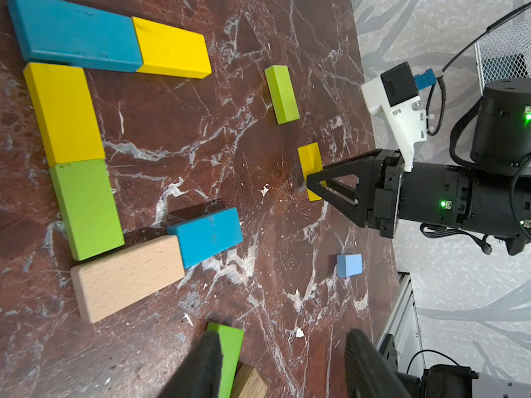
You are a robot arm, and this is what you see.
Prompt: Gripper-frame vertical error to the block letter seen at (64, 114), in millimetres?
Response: up 54 millimetres

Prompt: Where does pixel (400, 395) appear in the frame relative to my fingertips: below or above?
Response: below

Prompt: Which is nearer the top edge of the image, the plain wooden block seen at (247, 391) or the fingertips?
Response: the fingertips

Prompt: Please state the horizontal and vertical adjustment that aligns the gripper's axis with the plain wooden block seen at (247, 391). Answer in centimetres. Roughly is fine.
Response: left 3 centimetres, down 16 centimetres

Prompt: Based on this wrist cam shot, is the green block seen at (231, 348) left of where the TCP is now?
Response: yes

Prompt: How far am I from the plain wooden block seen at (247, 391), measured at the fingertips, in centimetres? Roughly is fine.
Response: 17 centimetres

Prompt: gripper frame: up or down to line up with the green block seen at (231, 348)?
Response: down

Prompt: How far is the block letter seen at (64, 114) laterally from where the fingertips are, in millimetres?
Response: left 119 millimetres

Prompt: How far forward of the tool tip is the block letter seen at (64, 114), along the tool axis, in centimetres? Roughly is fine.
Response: 9 centimetres

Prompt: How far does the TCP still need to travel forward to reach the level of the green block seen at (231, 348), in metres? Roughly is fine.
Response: 0.08 metres

